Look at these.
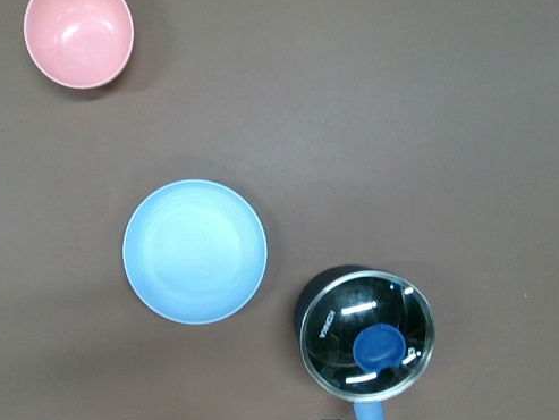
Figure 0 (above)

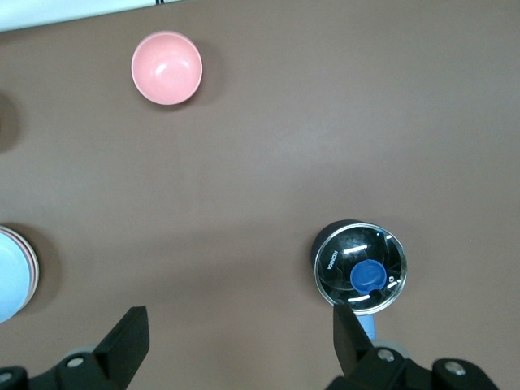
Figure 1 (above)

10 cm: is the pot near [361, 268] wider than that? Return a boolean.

True

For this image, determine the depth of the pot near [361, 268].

Roughly 59.8 cm.

